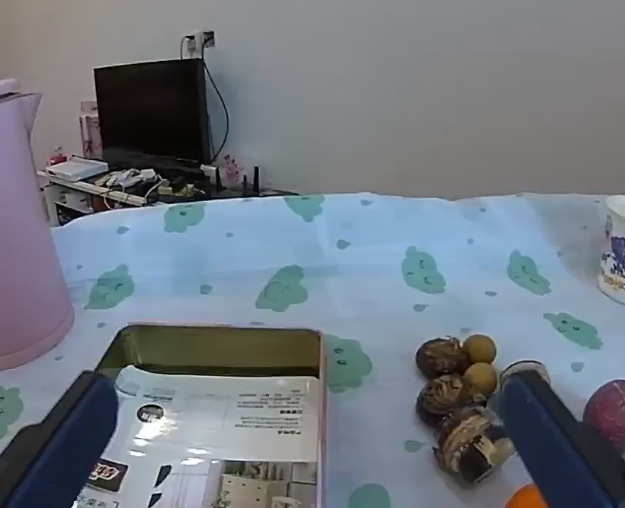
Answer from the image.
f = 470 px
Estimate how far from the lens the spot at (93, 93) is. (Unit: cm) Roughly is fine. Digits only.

229

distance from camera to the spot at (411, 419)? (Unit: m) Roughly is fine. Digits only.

0.29

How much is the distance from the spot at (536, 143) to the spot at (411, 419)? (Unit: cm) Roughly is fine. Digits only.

122

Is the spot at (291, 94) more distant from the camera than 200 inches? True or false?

False.

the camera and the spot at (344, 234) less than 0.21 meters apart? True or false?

False.

